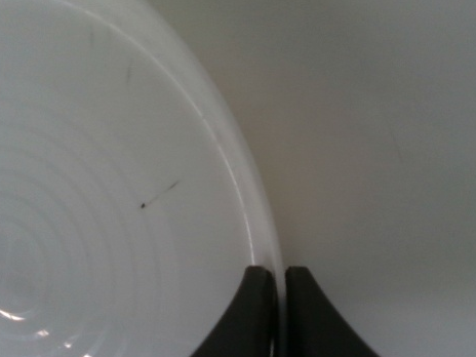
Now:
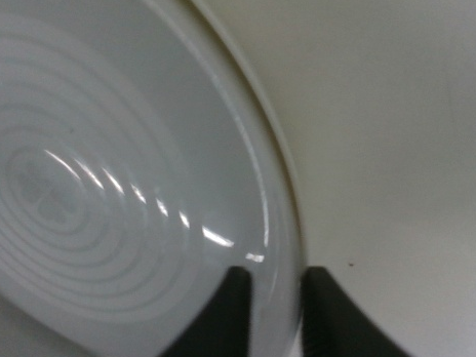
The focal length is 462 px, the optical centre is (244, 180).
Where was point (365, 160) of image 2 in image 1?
[321, 226]
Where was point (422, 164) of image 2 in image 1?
[378, 222]
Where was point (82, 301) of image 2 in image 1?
out of view
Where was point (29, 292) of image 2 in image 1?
out of view
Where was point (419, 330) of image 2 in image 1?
out of view
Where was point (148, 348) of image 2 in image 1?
out of view
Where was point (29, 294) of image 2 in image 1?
out of view
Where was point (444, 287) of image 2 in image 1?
out of view
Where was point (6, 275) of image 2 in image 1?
out of view
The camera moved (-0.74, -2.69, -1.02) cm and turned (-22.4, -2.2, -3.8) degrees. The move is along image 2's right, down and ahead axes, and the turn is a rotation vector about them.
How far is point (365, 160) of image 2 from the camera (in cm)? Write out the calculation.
Same point in image 1: (321, 226)
Lens distortion: small
Without the rotation = (321, 226) rotated by (22.4, 2.2, 3.8) degrees = (346, 47)
Disparity in y = 47 - 160 = -113 px
Pixels from centre = 47 - 180 = -133 px
Depth = (focal length * move down - pixels from centre * move ahead) / disparity = (462 * (-2.69) - (-133) * (-1.02)) / (-113) = (-1242.78 - 135.66) / (-113) = -1378.44 / (-113) = 12.2 cm
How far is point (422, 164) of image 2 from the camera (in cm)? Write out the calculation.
Same point in image 1: (378, 222)
Lens distortion: small
Without the rotation = (378, 222) rotated by (22.4, 2.2, 3.8) degrees = (406, 47)
Disparity in y = 47 - 164 = -117 px
Pixels from centre = 47 - 180 = -133 px
Depth = (focal length * move down - pixels from centre * move ahead) / disparity = (462 * (-2.69) - (-133) * (-1.02)) / (-117) = (-1242.78 - 135.66) / (-117) = -1378.44 / (-117) = 11.8 cm
